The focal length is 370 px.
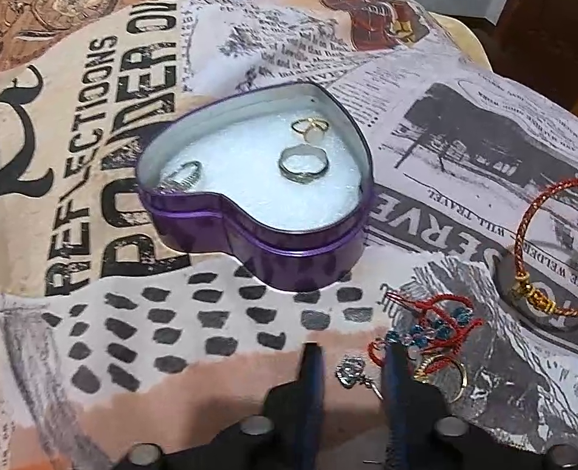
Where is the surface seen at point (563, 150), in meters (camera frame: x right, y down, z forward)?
(0.180, -0.062, 0.197)

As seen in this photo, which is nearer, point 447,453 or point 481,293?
point 447,453

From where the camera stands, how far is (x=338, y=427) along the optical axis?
0.360 feet

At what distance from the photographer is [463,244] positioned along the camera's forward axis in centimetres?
15.1

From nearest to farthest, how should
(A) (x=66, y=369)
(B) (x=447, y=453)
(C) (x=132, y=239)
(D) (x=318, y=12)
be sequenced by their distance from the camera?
(B) (x=447, y=453) < (A) (x=66, y=369) < (C) (x=132, y=239) < (D) (x=318, y=12)

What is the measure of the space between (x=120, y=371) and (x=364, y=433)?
8.4 cm

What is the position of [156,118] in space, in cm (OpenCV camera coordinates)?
(-7.6, -6.5, 19.3)

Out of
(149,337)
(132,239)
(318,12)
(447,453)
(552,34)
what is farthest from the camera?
(552,34)

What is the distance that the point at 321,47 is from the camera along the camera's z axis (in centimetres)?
27.6

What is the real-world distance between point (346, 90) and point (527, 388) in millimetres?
198

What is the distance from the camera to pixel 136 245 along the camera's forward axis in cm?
15.9

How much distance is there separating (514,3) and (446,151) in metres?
2.085

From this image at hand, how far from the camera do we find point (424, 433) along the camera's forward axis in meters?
0.071

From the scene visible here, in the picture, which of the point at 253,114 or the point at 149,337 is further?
the point at 253,114

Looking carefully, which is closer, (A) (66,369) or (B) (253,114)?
(A) (66,369)

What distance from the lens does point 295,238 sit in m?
0.124

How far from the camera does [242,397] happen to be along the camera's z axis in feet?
0.375

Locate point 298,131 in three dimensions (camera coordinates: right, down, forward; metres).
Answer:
(0.003, -0.048, 0.170)

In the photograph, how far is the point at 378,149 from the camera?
0.194 metres

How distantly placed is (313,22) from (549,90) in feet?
5.974

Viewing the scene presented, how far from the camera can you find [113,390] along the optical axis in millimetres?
105

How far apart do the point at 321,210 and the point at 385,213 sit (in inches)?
1.68

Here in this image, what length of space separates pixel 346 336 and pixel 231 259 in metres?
0.057
